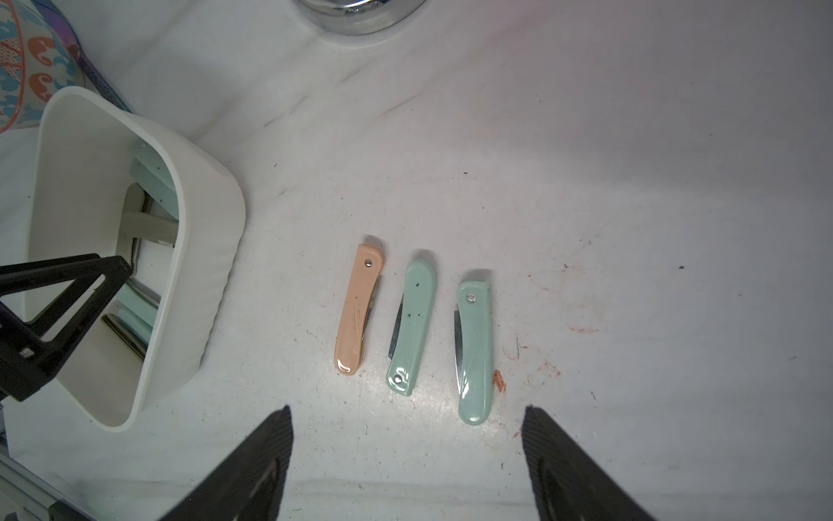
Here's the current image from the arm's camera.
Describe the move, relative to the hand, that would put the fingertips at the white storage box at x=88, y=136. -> Left 27.0 centimeters, up 6.5 centimeters and forward 20.0 centimeters
